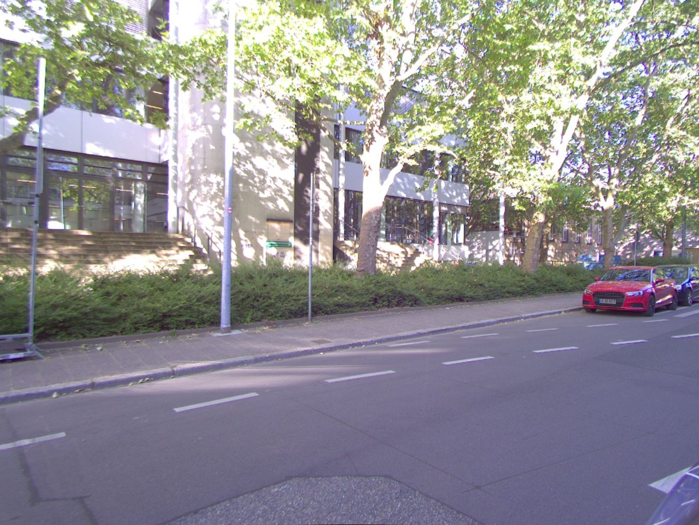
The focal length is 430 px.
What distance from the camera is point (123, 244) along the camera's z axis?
1444 centimetres

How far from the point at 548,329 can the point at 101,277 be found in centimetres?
941

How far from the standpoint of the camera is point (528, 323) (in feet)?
35.0

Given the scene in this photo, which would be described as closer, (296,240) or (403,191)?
(296,240)

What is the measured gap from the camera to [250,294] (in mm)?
9430

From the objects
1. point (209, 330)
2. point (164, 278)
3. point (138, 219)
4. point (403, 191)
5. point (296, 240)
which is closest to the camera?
point (209, 330)

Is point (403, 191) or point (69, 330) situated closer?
point (69, 330)

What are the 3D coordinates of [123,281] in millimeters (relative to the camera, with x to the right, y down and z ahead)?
(-4363, 351, 8396)

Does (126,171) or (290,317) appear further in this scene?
(126,171)

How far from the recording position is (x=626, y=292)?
485 inches

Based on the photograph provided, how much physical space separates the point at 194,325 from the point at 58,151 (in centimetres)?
1402

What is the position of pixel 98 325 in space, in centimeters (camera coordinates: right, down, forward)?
(-418, 100, 726)

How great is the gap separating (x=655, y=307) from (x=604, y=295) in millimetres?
3034

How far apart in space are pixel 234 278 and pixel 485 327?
590cm

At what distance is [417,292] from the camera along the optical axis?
12.2 meters

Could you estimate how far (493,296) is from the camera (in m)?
14.6

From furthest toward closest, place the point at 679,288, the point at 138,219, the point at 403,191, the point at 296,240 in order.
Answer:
1. the point at 403,191
2. the point at 138,219
3. the point at 296,240
4. the point at 679,288

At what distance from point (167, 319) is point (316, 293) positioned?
3513 millimetres

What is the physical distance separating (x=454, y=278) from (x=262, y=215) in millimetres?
8277

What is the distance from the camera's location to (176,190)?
54.5 feet

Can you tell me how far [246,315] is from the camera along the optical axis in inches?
356

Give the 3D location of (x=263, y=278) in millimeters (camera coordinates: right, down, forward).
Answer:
(-2033, 363, 10280)

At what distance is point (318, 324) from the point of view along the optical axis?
30.4ft
